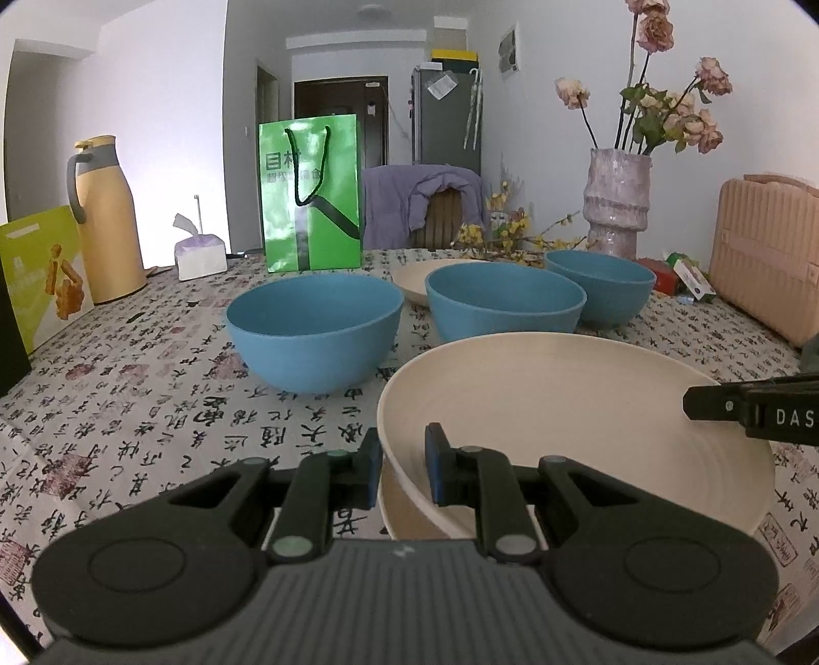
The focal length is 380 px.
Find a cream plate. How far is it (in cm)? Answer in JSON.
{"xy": [530, 396], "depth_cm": 23.2}
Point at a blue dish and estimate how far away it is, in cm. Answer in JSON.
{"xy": [288, 322], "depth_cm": 37.5}
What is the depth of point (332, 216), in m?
0.65
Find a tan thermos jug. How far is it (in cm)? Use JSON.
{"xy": [101, 199], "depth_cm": 50.6}
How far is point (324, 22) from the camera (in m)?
3.25
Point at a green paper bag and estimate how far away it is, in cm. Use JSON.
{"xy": [314, 213], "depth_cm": 65.0}
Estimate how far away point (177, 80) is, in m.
2.13
